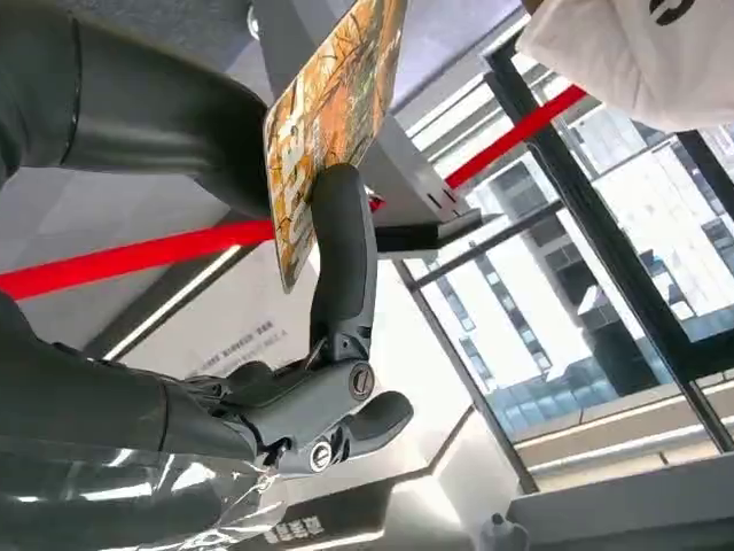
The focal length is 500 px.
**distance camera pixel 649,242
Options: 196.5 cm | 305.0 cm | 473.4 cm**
305.0 cm

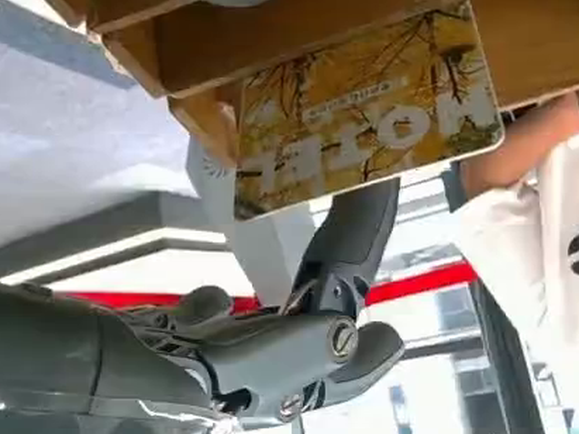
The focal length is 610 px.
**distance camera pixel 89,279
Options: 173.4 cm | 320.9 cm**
320.9 cm

